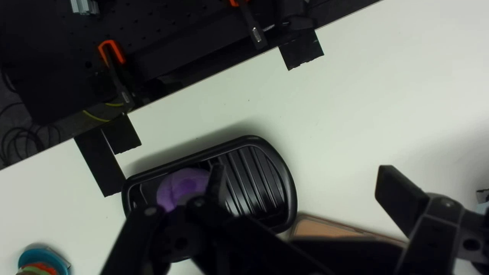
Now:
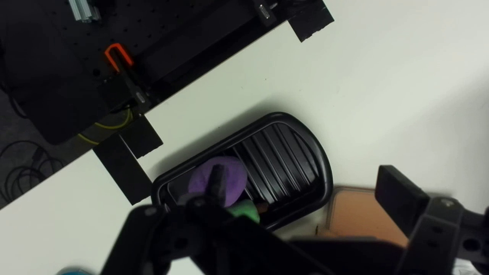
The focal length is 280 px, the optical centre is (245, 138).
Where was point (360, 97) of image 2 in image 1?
[337, 133]
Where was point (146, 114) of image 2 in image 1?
[128, 114]
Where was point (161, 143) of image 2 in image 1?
[139, 143]
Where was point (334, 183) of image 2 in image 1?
[298, 211]
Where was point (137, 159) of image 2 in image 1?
[115, 155]
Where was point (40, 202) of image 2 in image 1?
[18, 180]
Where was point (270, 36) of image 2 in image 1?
[258, 60]
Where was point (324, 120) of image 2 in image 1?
[299, 149]
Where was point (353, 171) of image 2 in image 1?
[320, 202]
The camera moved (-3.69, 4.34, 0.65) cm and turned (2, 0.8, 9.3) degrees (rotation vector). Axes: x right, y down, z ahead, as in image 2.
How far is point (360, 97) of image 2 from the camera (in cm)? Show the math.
Match in image 1: (337, 133)
Lens distortion: small
Corrected for the turn = (337, 133) rotated by (-2, -0.8, -9.3) degrees = (331, 128)
Shift in y = 128 − 97 = 31 px
Pixels from centre = 128 − 138 = -10 px
Depth = (focal length × move down − pixels from centre × move ahead) ÷ shift = (280 × 4.34 − (-10) × 0.65) ÷ 31 = (1215.2 − (-6.5)) ÷ 31 = 1221.7 ÷ 31 = 39.4 cm
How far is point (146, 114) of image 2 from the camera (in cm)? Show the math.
Match in image 1: (128, 114)
Lens distortion: small
Corrected for the turn = (128, 114) rotated by (-2, -0.8, -9.3) degrees = (122, 143)
Shift in y = 143 − 114 = 29 px
Pixels from centre = 143 − 138 = 5 px
Depth = (focal length × move down − pixels from centre × move ahead) ÷ shift = (280 × 4.34 − 5 × 0.65) ÷ 29 = (1215.2 − 3.25) ÷ 29 = 1211.95 ÷ 29 = 41.8 cm
